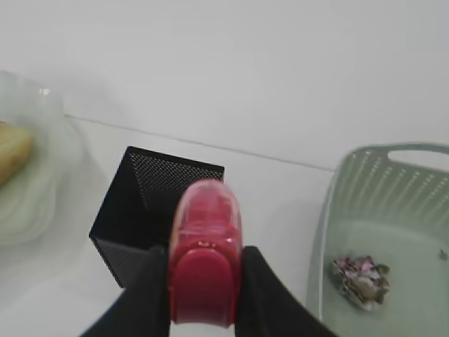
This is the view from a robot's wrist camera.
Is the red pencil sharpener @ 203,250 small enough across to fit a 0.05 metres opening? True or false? true
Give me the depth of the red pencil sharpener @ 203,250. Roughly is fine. 0.10 metres
